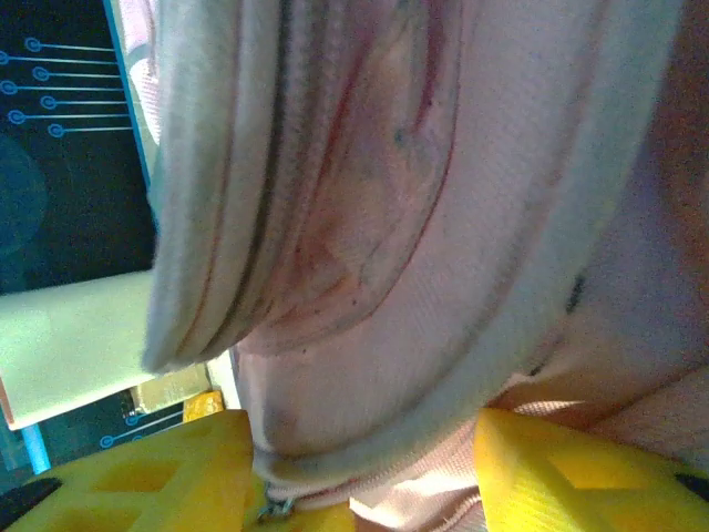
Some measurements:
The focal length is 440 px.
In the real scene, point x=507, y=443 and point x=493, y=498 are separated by 15 millimetres, point to point.
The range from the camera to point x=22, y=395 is 411 millimetres.
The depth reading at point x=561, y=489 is 60 millimetres.
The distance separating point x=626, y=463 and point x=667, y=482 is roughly 6 millimetres.
